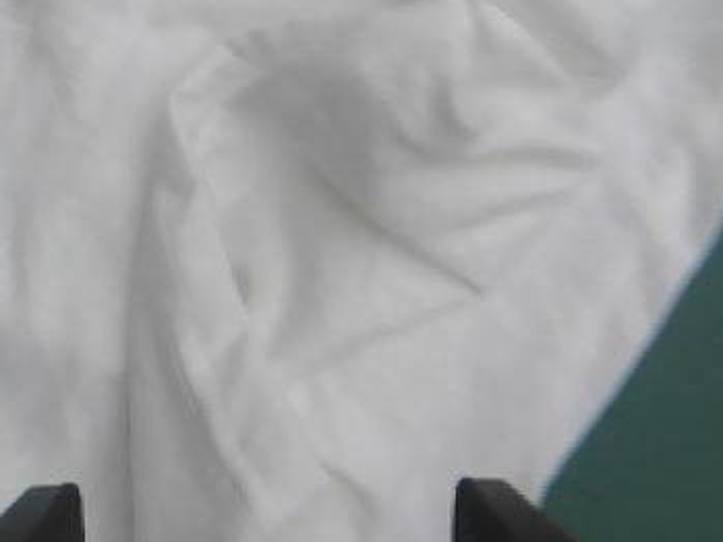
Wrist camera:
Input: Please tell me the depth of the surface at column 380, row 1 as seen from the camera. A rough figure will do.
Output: Approximately 234 mm.
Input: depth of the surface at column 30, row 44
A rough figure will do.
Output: Approximately 226 mm.
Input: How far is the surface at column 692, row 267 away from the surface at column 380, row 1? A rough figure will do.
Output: Approximately 96 mm.
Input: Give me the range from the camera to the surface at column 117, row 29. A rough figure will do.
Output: Approximately 226 mm.
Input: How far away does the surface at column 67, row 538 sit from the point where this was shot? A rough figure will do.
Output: Approximately 107 mm.
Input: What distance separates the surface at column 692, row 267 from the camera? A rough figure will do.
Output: Approximately 252 mm.
